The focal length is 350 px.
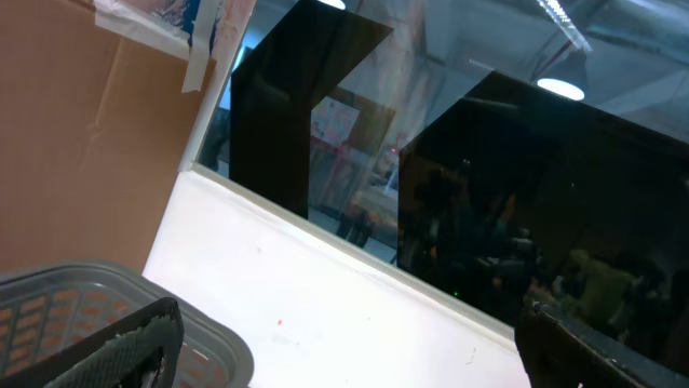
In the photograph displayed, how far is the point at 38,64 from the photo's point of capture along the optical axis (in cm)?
44.0

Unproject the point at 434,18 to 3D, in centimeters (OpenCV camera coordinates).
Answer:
(17.4, -33.8, 67.2)

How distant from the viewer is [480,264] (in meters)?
0.681

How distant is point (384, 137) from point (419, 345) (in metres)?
0.409

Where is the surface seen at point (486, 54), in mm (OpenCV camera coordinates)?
(267, -262, 654)

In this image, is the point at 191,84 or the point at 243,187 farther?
the point at 243,187

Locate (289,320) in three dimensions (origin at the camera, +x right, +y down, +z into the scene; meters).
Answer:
(-0.113, 0.263, 0.731)

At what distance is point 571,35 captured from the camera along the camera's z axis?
0.618m

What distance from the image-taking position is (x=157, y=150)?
68.4 centimetres

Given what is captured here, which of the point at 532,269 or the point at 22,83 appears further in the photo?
the point at 532,269

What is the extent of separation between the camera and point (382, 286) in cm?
68.0

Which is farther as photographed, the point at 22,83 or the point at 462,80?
the point at 462,80

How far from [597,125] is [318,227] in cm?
55.7

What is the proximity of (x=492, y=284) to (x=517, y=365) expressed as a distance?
0.146 meters

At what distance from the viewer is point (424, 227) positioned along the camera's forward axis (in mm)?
702

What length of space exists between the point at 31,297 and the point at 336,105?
565 millimetres

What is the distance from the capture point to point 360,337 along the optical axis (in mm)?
695

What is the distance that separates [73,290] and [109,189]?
0.686ft

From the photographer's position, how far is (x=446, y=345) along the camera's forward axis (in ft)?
2.151

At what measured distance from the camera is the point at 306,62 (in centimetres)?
73.8

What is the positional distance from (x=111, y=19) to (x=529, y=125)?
70.1 centimetres
